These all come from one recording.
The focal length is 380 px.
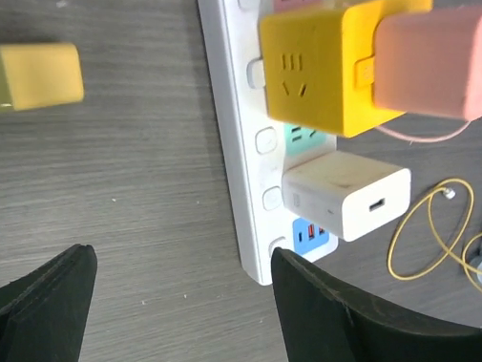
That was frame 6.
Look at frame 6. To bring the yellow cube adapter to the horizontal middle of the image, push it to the right.
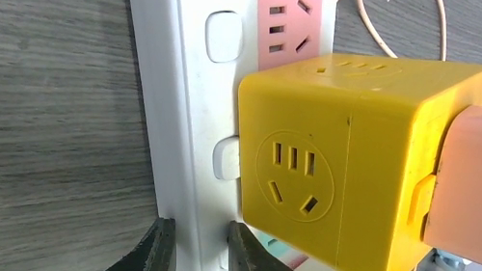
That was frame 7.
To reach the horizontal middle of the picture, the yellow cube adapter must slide left.
